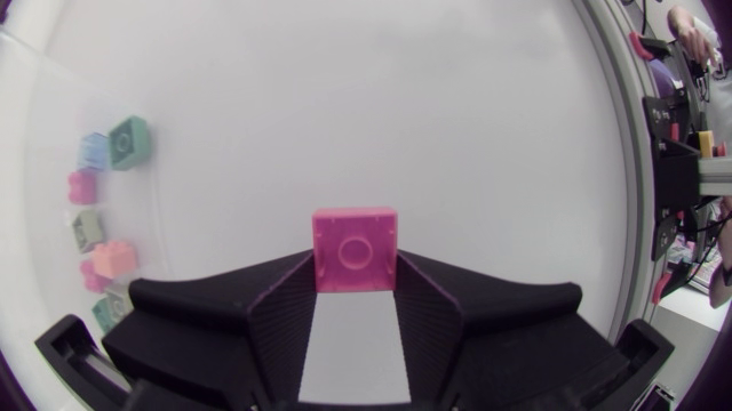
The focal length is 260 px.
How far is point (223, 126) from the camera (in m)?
0.152
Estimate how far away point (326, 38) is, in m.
0.152
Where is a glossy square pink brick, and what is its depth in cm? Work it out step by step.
Location: (356, 248)
Edge pixels: (314, 251), (396, 249)
Apparent size = sqrt((396 - 314)^2 + (251 - 249)^2) = 82 px
True size: about 3.1 cm
Depth = focal length * true size / apparent size = 260 * 3.1 / 82 = 9.8 cm
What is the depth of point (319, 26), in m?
0.152
